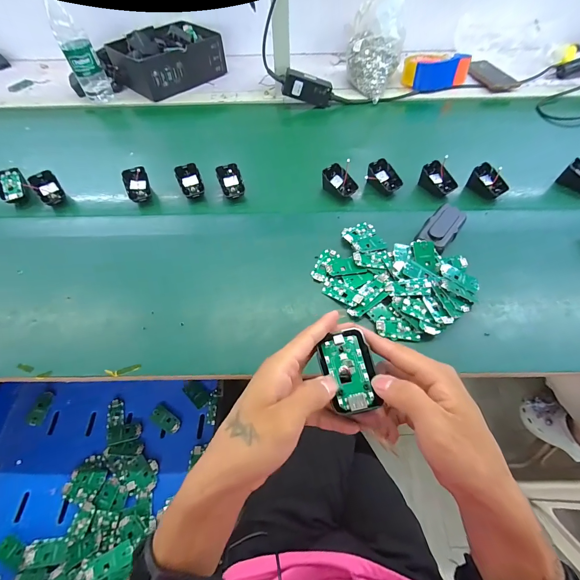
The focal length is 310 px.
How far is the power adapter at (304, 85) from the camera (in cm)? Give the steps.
Opposite edges: (283, 81), (331, 98)
Real size ≈ 12.1 cm
Size in the image = √((331 − 283)² + (98 − 81)²) = 51 px
Depth = focal length × real size / size in the image = 310 × 12.1 / 51 = 73.5 cm
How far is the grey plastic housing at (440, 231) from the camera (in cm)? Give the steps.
Opposite edges: (463, 212), (437, 251)
Real size ≈ 7.9 cm
Size in the image = √((463 − 437)² + (251 − 212)²) = 47 px
Depth = focal length × real size / size in the image = 310 × 7.9 / 47 = 52.1 cm
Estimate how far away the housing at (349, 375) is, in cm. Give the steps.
Opposite edges: (338, 331), (360, 413)
Real size ≈ 7.1 cm
Size in the image = √((360 − 338)² + (413 − 331)²) = 85 px
Depth = focal length × real size / size in the image = 310 × 7.1 / 85 = 25.9 cm
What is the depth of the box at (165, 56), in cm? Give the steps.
Opposite edges: (117, 77), (221, 37)
Real size ≈ 29.6 cm
Size in the image = √((221 − 117)² + (77 − 37)²) = 111 px
Depth = focal length × real size / size in the image = 310 × 29.6 / 111 = 82.7 cm
